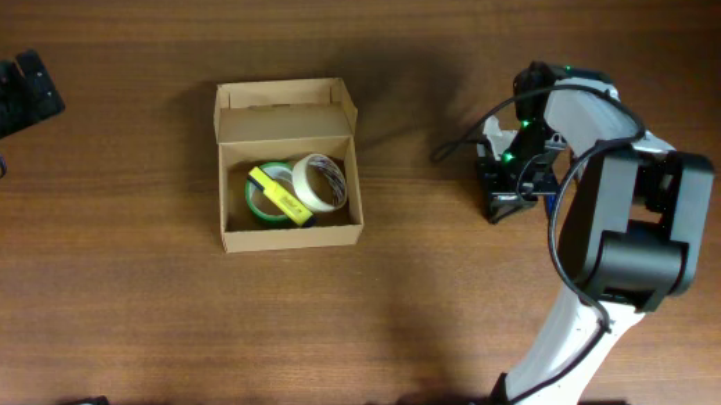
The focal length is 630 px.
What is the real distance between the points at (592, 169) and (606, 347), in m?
0.178
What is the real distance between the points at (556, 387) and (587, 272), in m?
0.167
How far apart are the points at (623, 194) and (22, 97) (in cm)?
54.5
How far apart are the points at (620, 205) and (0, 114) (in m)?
0.552
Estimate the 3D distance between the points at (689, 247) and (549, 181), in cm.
34.3
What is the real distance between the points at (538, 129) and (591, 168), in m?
0.234
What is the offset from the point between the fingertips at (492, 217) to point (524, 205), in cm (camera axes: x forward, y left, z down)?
-7.8, -1.7, -2.2
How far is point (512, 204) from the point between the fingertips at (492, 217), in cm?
8.6
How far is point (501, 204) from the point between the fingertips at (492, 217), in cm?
8.9
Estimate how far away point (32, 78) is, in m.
0.626
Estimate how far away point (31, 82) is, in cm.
62.6
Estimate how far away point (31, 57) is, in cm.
62.8
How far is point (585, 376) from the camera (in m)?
0.619
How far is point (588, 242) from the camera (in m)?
0.530
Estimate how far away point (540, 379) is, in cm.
63.6
